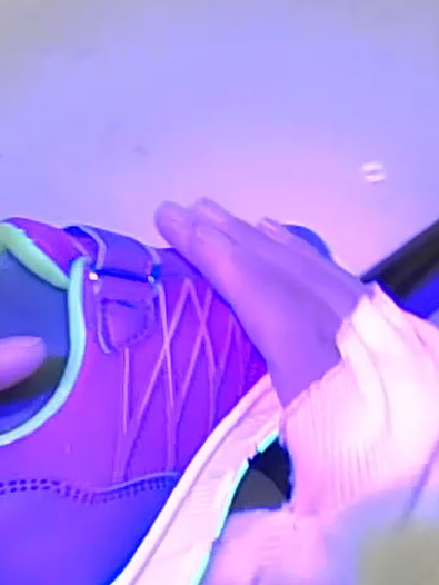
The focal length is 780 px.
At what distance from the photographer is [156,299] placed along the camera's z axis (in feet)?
0.845

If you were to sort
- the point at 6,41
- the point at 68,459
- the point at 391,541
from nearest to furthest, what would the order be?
1. the point at 68,459
2. the point at 391,541
3. the point at 6,41

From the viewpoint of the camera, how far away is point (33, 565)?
20.8 cm

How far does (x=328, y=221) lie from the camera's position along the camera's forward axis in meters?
0.408

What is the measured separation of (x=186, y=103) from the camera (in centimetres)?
41.2

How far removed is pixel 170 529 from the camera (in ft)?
0.742

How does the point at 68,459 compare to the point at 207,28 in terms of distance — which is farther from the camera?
the point at 207,28

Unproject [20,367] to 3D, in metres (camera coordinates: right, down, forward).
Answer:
(-0.051, 0.019, 0.208)

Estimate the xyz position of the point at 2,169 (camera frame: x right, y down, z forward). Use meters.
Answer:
(-0.111, -0.063, 0.403)

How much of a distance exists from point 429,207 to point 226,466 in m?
0.202

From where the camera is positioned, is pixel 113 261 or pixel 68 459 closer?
pixel 68 459

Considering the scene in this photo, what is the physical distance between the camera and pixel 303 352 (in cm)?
23.9

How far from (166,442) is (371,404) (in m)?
0.066

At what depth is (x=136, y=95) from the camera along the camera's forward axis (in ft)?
1.342

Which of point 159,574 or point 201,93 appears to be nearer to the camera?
point 159,574

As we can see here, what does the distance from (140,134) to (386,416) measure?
22.2cm

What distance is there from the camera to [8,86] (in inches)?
15.91

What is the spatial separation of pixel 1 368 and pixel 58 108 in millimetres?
234

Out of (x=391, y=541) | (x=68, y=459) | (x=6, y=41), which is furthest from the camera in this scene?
(x=6, y=41)

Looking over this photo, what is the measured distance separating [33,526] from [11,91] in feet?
0.863

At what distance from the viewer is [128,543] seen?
21.5 centimetres

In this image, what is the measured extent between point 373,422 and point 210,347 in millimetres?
58

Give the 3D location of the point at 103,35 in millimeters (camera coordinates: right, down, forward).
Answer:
(-61, -136, 408)
